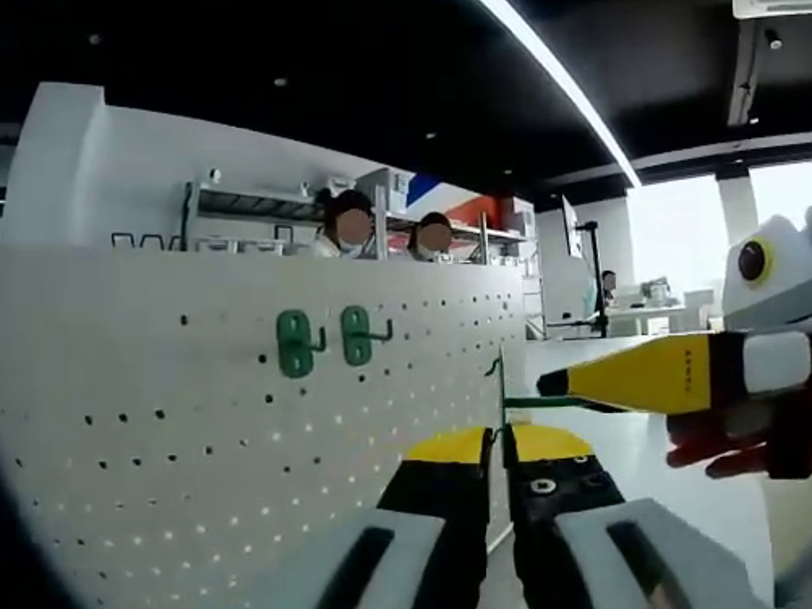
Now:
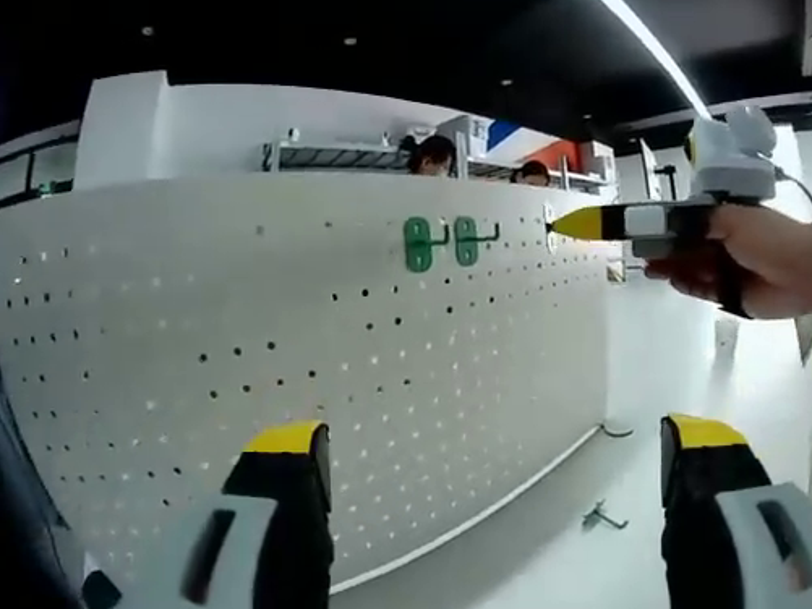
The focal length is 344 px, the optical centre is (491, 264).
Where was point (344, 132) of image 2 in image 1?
[266, 176]
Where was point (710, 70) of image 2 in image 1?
[635, 124]
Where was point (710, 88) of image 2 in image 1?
[634, 142]
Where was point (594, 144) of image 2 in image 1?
[514, 200]
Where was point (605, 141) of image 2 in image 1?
[526, 197]
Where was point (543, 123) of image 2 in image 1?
[464, 178]
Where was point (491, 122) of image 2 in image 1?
[413, 176]
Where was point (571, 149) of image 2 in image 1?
[491, 205]
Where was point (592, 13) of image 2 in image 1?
[521, 67]
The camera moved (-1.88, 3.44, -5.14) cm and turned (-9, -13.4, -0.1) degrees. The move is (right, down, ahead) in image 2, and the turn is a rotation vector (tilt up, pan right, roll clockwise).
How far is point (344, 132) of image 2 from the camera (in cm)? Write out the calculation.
Match in image 1: (266, 176)
Lens distortion: too large to triangulate
Depth ≈ 259.8 cm
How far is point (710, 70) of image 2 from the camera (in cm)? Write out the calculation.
Match in image 1: (635, 124)
Lens distortion: too large to triangulate
Depth ≈ 297.0 cm
